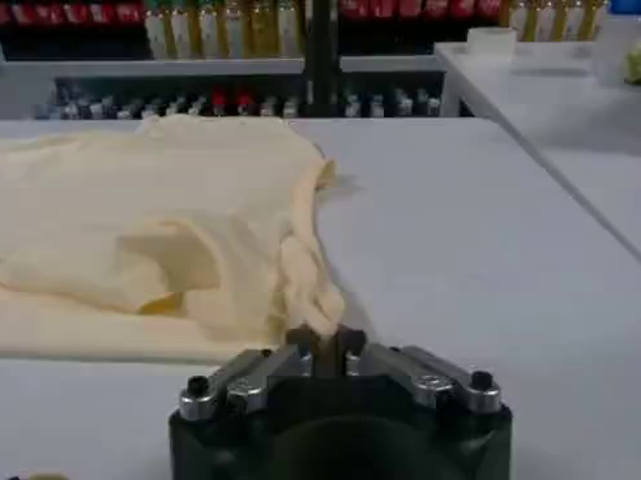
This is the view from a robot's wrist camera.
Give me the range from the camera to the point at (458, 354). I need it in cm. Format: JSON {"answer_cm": 22.2}
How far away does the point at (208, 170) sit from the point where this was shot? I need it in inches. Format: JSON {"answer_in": 15.9}
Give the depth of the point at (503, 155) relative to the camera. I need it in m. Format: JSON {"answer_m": 0.442}
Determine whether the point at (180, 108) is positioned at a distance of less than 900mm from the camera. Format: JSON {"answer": false}
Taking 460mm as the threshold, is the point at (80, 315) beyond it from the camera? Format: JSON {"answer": false}
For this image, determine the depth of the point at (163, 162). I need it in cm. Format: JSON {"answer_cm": 41.9}
